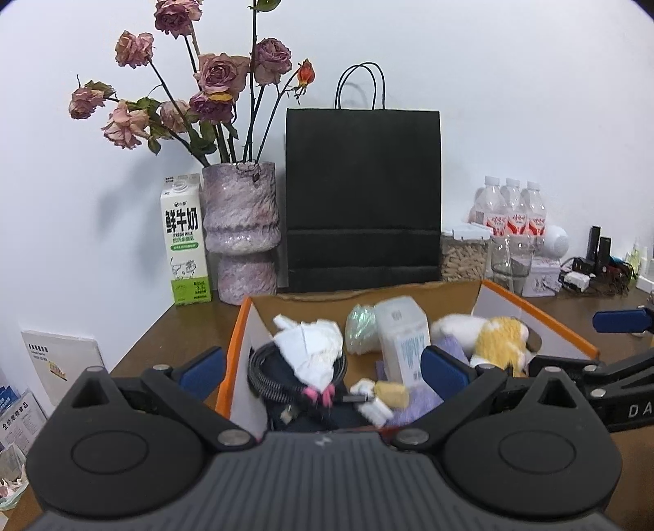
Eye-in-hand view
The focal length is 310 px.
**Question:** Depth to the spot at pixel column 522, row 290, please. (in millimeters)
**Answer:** 501 mm

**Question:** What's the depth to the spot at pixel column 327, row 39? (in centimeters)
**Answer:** 47.5 cm

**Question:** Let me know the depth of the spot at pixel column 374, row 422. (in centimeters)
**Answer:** 22.6 cm

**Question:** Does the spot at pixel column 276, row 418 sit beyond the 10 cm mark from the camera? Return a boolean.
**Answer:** true

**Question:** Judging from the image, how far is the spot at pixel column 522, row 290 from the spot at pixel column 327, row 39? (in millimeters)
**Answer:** 624 mm

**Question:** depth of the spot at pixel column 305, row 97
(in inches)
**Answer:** 20.2 in

